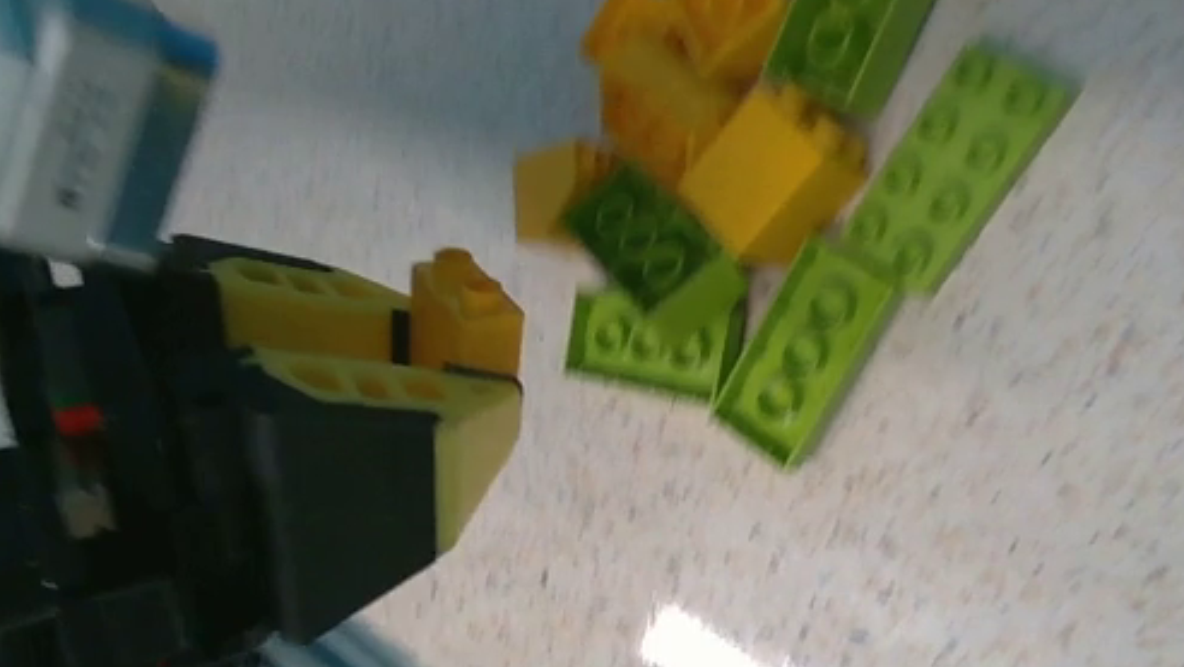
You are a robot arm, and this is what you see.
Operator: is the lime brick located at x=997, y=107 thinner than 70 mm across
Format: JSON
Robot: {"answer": true}
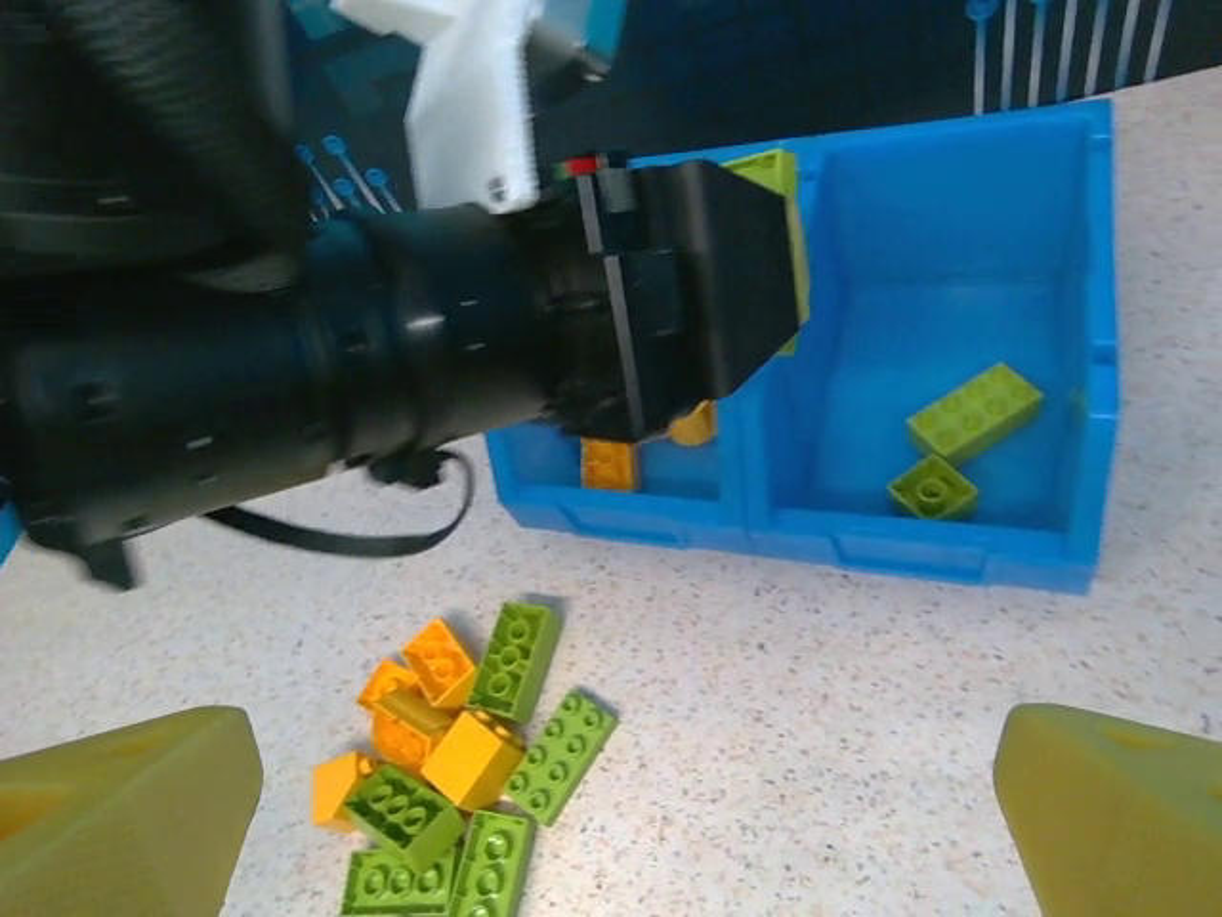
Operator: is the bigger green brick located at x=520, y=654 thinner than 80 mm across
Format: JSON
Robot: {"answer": true}
